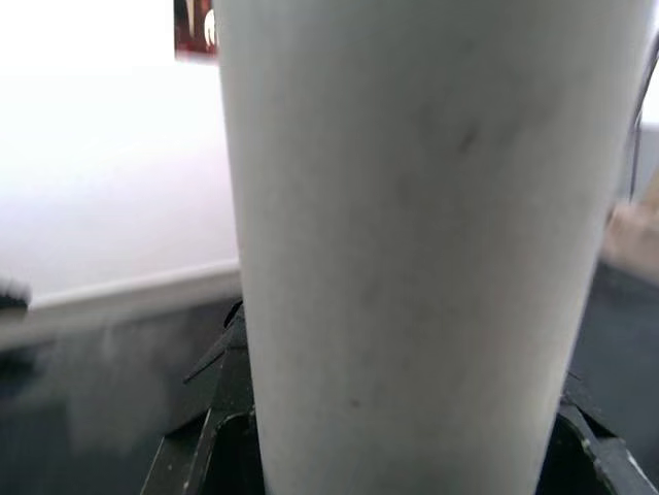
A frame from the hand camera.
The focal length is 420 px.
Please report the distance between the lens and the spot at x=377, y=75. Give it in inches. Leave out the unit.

1.5

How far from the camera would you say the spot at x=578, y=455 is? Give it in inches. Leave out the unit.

2.4

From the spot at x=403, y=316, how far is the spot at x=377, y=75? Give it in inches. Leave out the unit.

1.0

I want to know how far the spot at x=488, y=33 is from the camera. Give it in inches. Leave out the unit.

1.4

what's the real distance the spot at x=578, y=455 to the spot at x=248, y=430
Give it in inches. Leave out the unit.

1.9

